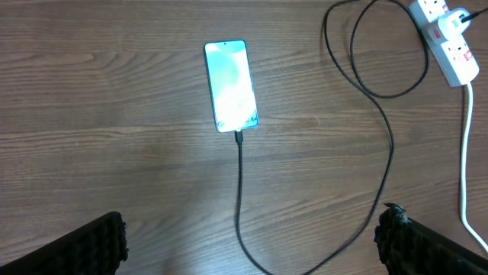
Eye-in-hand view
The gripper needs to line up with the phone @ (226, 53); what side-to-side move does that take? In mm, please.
left 33 mm
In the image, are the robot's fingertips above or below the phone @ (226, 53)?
below
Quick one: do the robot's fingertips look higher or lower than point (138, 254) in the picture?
higher
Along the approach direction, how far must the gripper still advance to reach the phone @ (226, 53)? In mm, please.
388 mm
